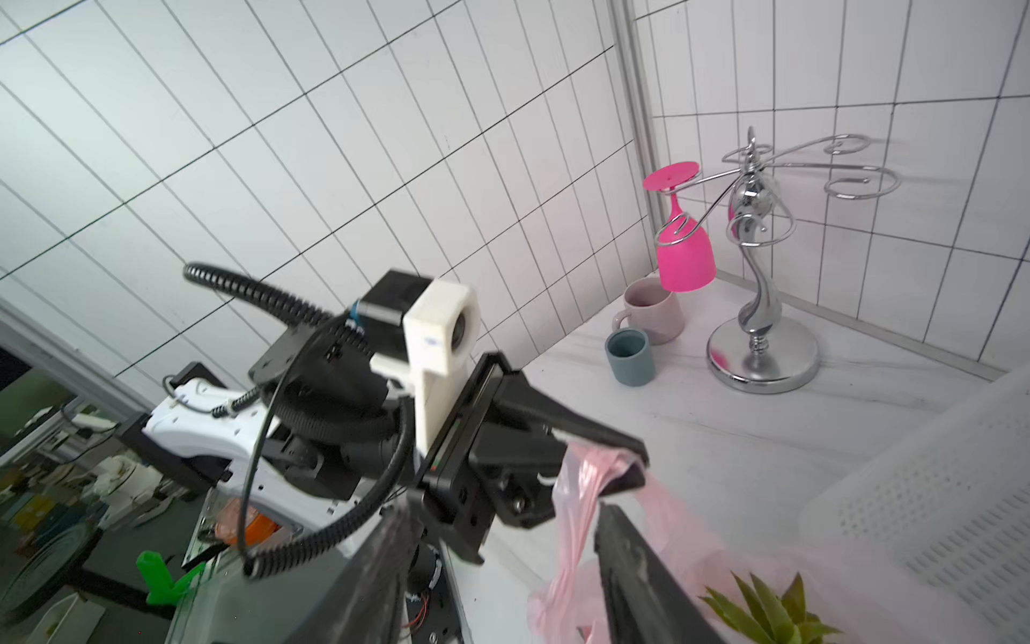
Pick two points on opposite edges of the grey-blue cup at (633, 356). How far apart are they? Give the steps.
True span ≈ 7.1 cm
Edge pixels: (610, 364), (651, 350)
Span in the image = √((651 - 610)² + (364 - 350)²) = 43 px
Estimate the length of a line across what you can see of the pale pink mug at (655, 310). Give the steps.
True span ≈ 11.5 cm
Edge pixels: (624, 300), (684, 321)
Span in the image = √((684 - 624)² + (321 - 300)²) = 64 px
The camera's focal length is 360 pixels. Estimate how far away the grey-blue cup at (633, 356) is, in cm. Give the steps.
Depth = focal length × true span / span in the image = 360 × 7.1 / 43 = 59.4 cm
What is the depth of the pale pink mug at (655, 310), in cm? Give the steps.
Depth = focal length × true span / span in the image = 360 × 11.5 / 64 = 64.7 cm
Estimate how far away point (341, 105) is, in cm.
52.6
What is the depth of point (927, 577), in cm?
34.3
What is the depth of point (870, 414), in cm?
46.4
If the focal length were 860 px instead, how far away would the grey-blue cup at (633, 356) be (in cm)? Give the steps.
Depth = focal length × true span / span in the image = 860 × 7.1 / 43 = 142.0 cm
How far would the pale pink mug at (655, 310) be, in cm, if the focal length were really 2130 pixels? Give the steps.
Depth = focal length × true span / span in the image = 2130 × 11.5 / 64 = 382.7 cm
